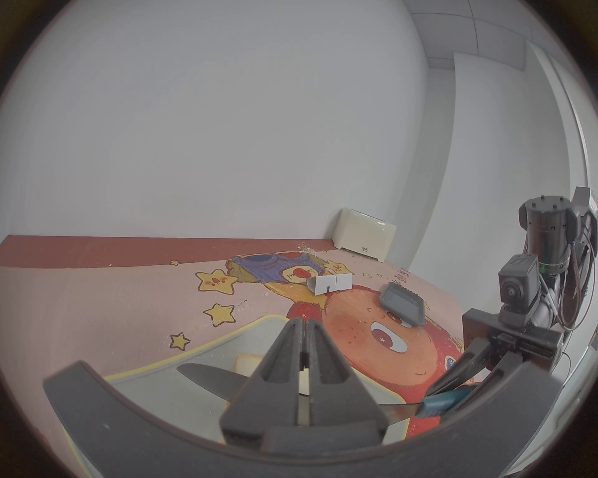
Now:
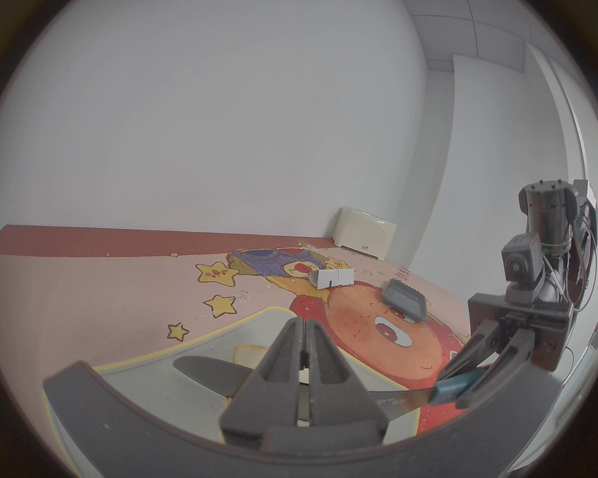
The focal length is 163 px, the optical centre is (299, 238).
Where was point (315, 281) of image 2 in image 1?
[312, 287]
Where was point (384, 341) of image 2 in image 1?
[379, 347]
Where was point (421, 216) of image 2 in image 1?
[422, 216]
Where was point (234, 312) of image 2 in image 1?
[233, 321]
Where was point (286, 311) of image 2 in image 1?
[283, 319]
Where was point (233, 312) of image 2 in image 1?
[232, 321]
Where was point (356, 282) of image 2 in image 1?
[354, 286]
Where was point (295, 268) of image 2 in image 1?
[294, 273]
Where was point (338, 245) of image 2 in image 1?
[338, 247]
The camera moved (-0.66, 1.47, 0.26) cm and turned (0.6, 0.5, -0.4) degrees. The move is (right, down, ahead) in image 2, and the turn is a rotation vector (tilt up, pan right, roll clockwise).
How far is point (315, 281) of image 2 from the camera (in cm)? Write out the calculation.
Match in image 1: (312, 287)
Lens distortion: small
With the camera's turn undone = (312, 287) rotated by (-0.6, -0.5, 0.4) degrees = (310, 289)
Disparity in y = 289 - 281 = 8 px, too small to triangulate
Depth by eye ≈ 27.2 cm
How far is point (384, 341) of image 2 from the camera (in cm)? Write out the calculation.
Match in image 1: (379, 347)
Lens distortion: too large to triangulate
Depth by eye ≈ 18.1 cm
